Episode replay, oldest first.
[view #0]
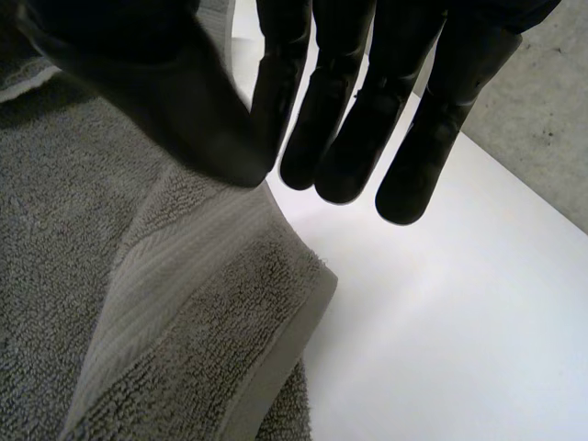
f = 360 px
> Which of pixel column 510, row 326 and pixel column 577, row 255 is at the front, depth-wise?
pixel column 510, row 326
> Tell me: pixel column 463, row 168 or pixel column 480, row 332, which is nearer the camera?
pixel column 480, row 332
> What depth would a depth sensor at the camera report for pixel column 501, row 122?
about 0.589 m
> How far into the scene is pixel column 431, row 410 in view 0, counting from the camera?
about 0.286 m
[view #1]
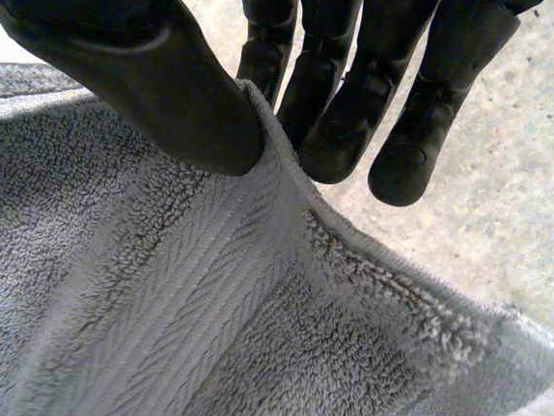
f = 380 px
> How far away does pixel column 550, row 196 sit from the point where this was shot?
about 0.470 m
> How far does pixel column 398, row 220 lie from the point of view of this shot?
about 0.579 m
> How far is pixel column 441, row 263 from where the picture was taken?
about 0.545 m
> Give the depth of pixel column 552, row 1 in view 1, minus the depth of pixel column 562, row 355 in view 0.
0.108 m
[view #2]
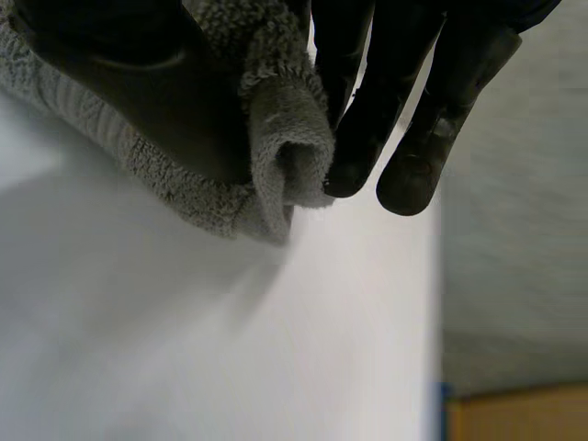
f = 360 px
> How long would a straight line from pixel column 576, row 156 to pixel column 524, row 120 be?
about 0.094 m
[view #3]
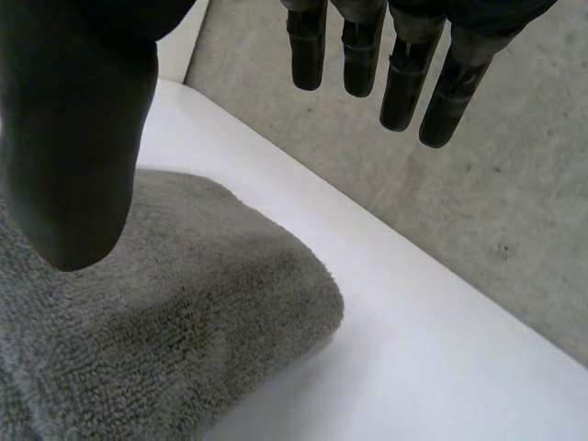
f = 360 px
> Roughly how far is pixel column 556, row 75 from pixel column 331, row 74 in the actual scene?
about 0.352 m
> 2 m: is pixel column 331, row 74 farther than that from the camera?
no
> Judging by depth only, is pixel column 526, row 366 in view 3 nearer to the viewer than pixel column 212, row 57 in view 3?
yes
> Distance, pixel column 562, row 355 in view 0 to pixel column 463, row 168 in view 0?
about 0.278 m
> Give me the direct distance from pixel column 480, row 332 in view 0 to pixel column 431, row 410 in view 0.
about 0.105 m
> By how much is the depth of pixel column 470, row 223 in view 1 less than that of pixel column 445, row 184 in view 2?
0.092 m
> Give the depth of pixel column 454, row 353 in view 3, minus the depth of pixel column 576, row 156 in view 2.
-0.129 m
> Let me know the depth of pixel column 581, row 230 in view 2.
about 0.578 m
